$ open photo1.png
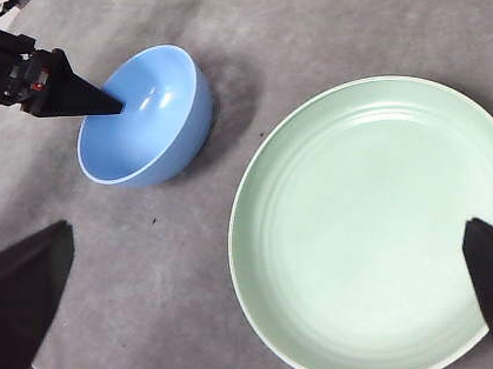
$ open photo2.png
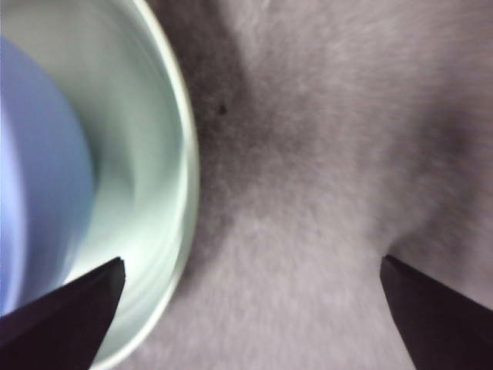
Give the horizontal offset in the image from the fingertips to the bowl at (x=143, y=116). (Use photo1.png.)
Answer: left by 12.0 cm
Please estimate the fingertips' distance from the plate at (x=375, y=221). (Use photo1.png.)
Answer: 24.3 cm
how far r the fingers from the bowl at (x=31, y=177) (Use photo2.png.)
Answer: 7.8 cm
